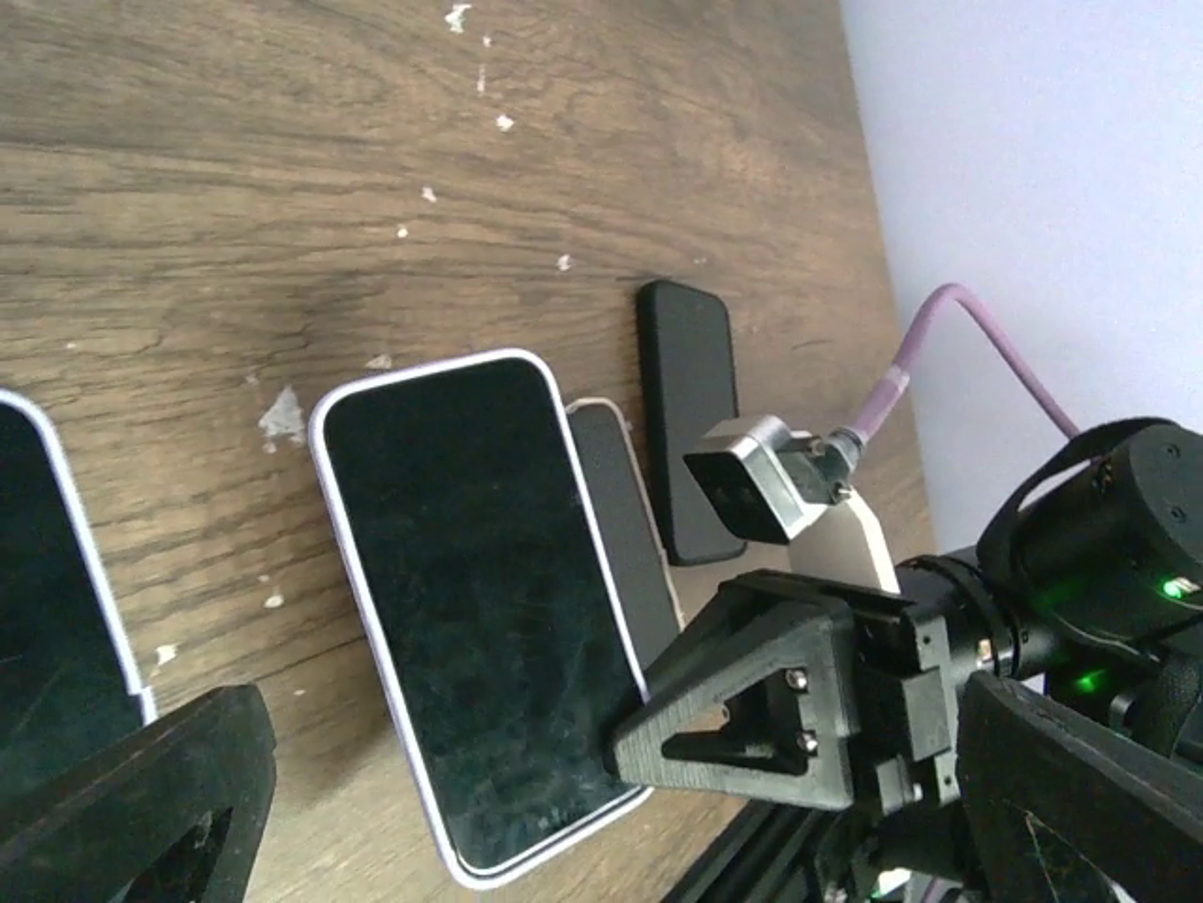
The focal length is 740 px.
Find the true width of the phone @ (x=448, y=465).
7.5 centimetres
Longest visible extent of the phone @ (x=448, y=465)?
14.7 centimetres
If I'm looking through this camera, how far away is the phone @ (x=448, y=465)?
20.7 centimetres
